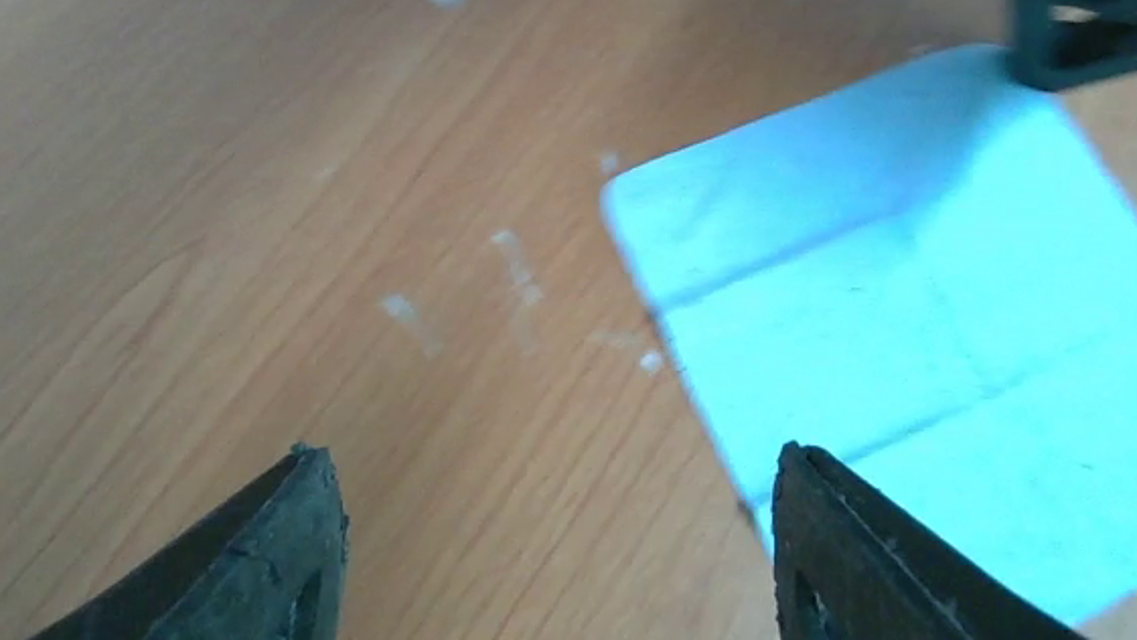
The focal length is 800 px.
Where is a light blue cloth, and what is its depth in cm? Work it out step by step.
Pixel: (900, 274)
Endpoints: (823, 98), (1077, 623)
Apparent size = sqrt((1077 - 823)**2 + (623 - 98)**2) = 583 px
Actual size ~ 13.8 cm
Depth = focal length * actual size / apparent size = 800 * 13.8 / 583 = 18.9 cm
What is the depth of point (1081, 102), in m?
0.224
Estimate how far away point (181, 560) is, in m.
0.067
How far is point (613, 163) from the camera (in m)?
0.212
